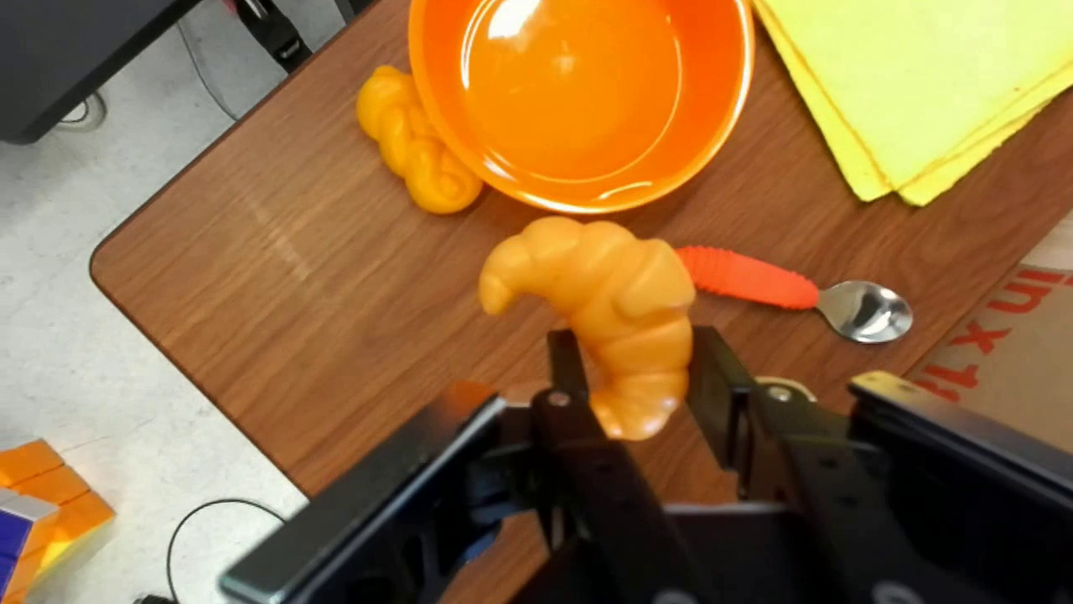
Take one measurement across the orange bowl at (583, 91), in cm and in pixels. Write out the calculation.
Actual size: about 14.5 cm
Edges: (424, 106), (742, 106)
Size in pixels = 742 - 424 = 318 px
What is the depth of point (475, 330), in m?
0.318
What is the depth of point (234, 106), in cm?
100.6
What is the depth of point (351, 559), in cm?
8.3
